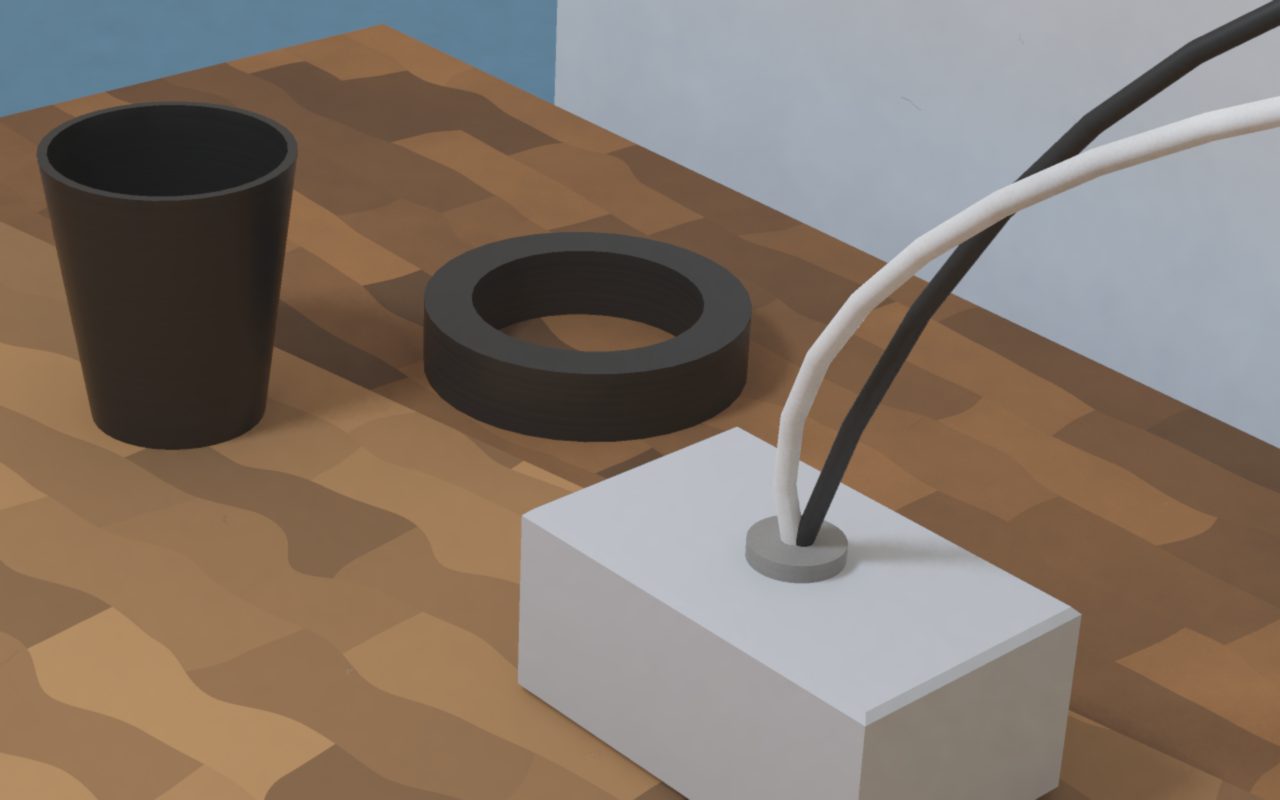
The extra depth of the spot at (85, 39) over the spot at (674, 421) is 78 inches.
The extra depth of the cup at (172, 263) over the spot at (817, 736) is 6 inches.
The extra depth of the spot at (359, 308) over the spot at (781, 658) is 11 inches.
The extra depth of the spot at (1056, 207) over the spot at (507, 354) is 8 inches.
